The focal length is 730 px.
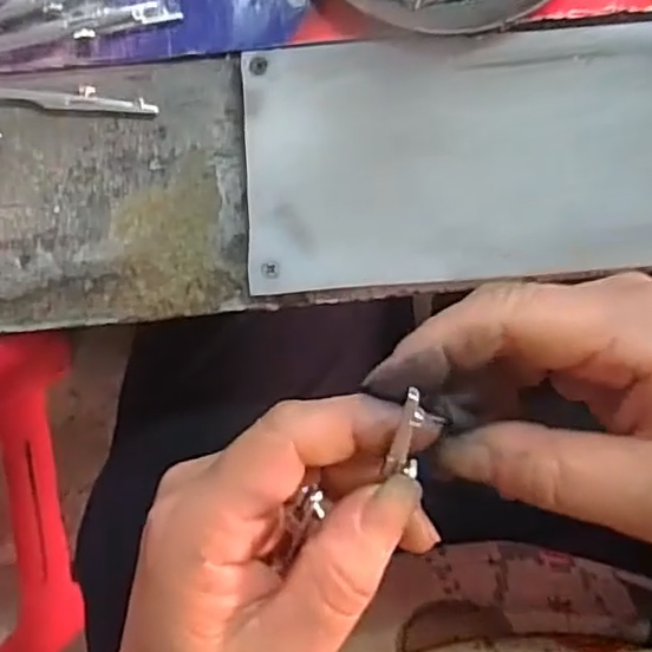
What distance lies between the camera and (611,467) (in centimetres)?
20.1

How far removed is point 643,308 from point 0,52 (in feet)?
0.80

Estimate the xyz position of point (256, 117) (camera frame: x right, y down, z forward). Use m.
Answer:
(-0.027, -0.080, 0.268)

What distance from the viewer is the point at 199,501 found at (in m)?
0.20

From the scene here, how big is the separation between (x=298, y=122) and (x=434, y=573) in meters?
0.21

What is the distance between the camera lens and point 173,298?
0.28m

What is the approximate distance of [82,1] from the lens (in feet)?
0.88

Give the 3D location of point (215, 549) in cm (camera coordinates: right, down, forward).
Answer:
(-3.0, 5.7, 20.2)

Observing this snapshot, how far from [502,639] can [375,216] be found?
0.18 m

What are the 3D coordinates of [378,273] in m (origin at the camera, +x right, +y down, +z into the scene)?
(0.019, -0.021, 0.276)

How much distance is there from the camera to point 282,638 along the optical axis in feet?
0.68

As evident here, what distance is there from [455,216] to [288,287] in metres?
0.07

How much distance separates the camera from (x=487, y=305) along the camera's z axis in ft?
0.66

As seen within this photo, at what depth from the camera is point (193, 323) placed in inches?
14.50

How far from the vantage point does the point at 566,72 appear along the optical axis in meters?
0.27

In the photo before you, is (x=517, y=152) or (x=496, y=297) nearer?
(x=496, y=297)

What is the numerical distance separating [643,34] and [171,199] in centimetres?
19.3

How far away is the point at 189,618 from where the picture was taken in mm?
204

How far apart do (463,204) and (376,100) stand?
0.05 m
